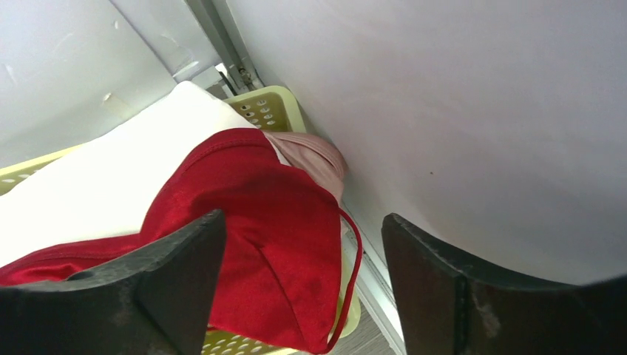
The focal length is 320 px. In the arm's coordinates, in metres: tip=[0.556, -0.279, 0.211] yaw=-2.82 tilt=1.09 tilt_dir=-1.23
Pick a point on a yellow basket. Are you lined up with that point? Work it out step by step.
Yellow basket: at (269, 111)
Where the gripper would land if it went straight down: (306, 225)
Error right in the image ≈ -0.039 m
Error up in the image ≈ 0.114 m
Image right, in the arm's axes = (cos(yaw), sin(yaw)) = (cos(-2.82), sin(-2.82)) = (-0.949, -0.316)
Image up, in the arm's axes = (-sin(yaw), cos(yaw)) = (0.316, -0.949)
Move = error right × image right + error up × image up = -0.039 × (-0.949, -0.316) + 0.114 × (0.316, -0.949) = (0.073, -0.096) m
New position = tip + move = (0.556, -0.279) + (0.073, -0.096) = (0.629, -0.375) m
Distance to move = √(0.073² + (-0.096)²) = 0.121 m
Lined up (within 0.02 m)? 0.121 ≥ 0.02, so no
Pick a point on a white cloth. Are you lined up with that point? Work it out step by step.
White cloth: at (111, 177)
Where the gripper would land if it went straight down: (306, 225)
Error right in the image ≈ -0.146 m
Error up in the image ≈ 0.039 m
Image right, in the arm's axes = (cos(yaw), sin(yaw)) = (cos(-2.82), sin(-2.82)) = (-0.949, -0.316)
Image up, in the arm's axes = (-sin(yaw), cos(yaw)) = (0.316, -0.949)
Move = error right × image right + error up × image up = -0.146 × (-0.949, -0.316) + 0.039 × (0.316, -0.949) = (0.151, 0.009) m
New position = tip + move = (0.556, -0.279) + (0.151, 0.009) = (0.707, -0.270) m
Distance to move = √(0.151² + 0.009²) = 0.151 m
Lined up (within 0.02 m)? 0.151 ≥ 0.02, so no
